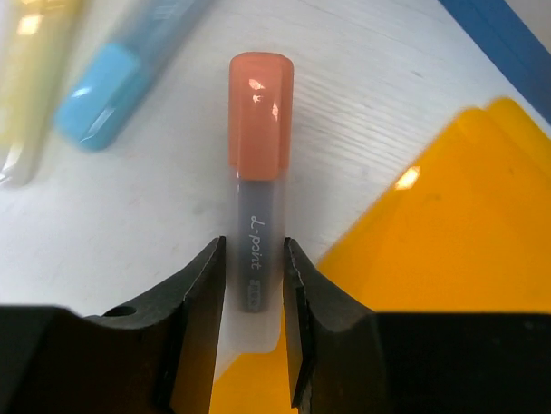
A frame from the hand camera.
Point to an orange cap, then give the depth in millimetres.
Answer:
x=262, y=121, 122 millimeters
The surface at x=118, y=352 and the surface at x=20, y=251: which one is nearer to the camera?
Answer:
When the surface at x=118, y=352 and the surface at x=20, y=251 are compared by distance to the camera, the closer is the surface at x=118, y=352.
